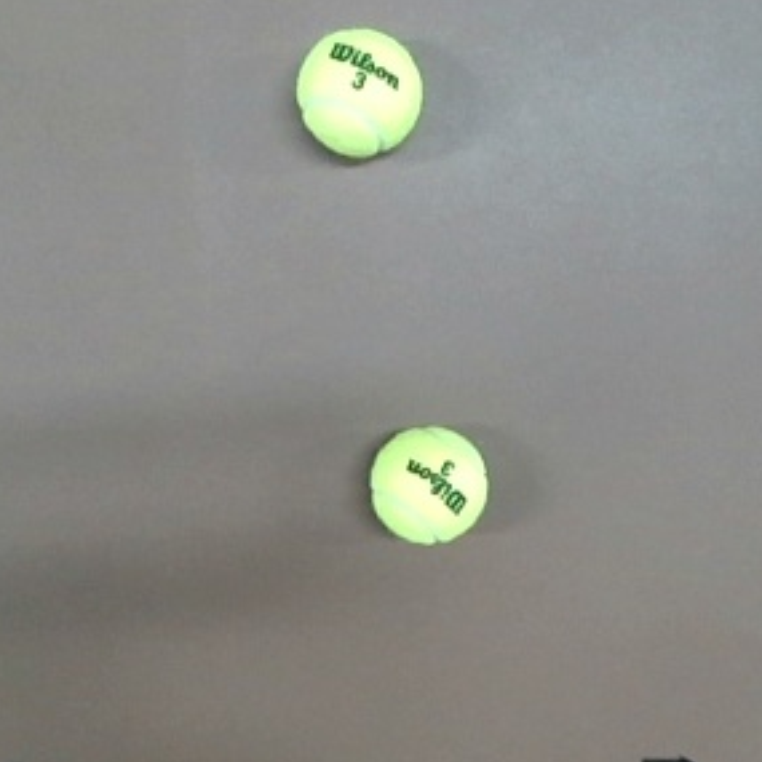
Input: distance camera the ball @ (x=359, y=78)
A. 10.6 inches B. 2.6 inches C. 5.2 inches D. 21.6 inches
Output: D.
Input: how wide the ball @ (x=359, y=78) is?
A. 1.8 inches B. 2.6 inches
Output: B.
